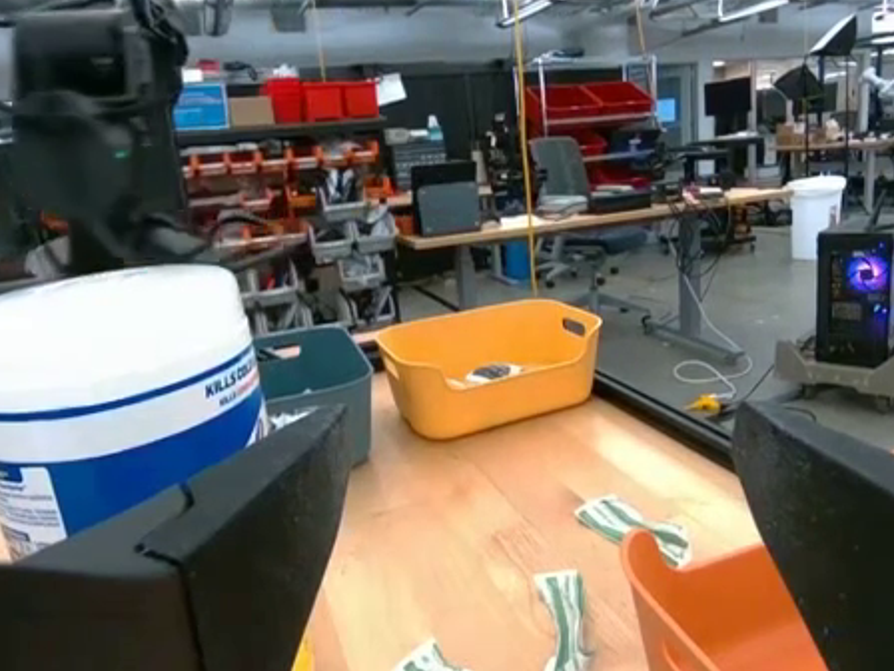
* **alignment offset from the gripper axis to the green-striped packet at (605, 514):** 7.6cm to the right and 22.5cm down
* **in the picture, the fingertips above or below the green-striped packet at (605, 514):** above
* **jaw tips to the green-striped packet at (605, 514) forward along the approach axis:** 26.9cm
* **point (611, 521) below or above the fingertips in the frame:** below
